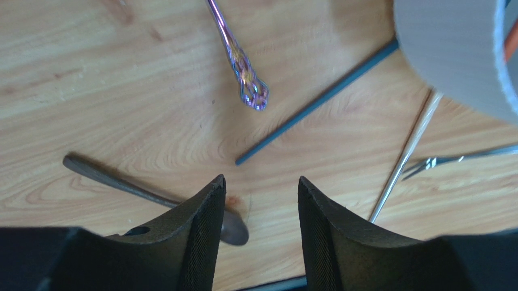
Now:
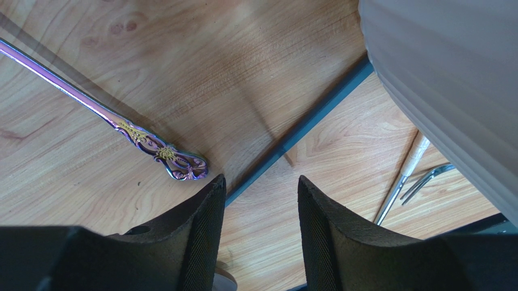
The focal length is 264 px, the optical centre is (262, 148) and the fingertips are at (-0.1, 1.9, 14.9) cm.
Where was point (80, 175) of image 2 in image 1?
[179, 81]
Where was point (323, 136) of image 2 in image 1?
[351, 101]
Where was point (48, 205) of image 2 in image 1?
[142, 102]
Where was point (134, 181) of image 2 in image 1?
[211, 99]
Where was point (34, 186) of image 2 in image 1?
[143, 81]
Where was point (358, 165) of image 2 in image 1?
[371, 136]
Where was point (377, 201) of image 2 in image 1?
[381, 182]
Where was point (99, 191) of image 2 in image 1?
[183, 101]
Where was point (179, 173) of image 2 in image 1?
[248, 99]
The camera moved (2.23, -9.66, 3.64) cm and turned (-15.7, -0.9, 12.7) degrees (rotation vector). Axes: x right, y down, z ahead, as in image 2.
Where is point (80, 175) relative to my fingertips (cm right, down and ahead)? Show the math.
Same point in image 1: (179, 81)
Lens distortion: small
With the camera's turn undone = (179, 81) rotated by (15.7, 0.9, -12.7) degrees = (153, 20)
Parallax in y = 20 - 175 = -155 px
Pixels from centre = 20 - 148 = -128 px
Depth = (focal length × move down - pixels from centre × move ahead) / parallax = (264 × (-9.66) - (-128) × 3.64) / (-155) = (-2550.24 - (-465.92)) / (-155) = -2084.32 / (-155) = 13.4 cm
Right of the camera ≈ -9.4 cm
Down from the camera ≈ 1.4 cm
From the fingertips = (right, down, depth) - fingertips = (-9.4, 1.4, 13.4) - (-0.1, 1.9, 14.9) = (-9.3, -0.5, -1.5) cm
If I closed now, would that point be between the fingertips? no
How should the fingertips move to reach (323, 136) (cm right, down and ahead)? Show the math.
Same point in image 1: (351, 101)
Lens distortion: small
With the camera's turn undone = (351, 101) rotated by (15.7, 0.9, -12.7) degrees = (343, -2)
Parallax in y = -2 - 136 = -138 px
Pixels from centre = -2 - 148 = -150 px
Depth = (focal length × move down - pixels from centre × move ahead) / parallax = (264 × (-9.66) - (-150) × 3.64) / (-138) = (-2550.24 - (-546)) / (-138) = -2004.24 / (-138) = 14.5 cm
Right of the camera = (x - centre x) × depth / focal length = (323 - 262) × 14.5 / 264 = 3.4 cm
Down from the camera = (y - centre y) × depth / focal length = (136 - 148) × 14.5 / 264 = -0.7 cm
From the fingertips = (right, down, depth) - fingertips = (3.4, -0.7, 14.5) - (-0.1, 1.9, 14.9) = (3.5, -2.6, -0.4) cm
If I closed now, would that point be between the fingertips? no
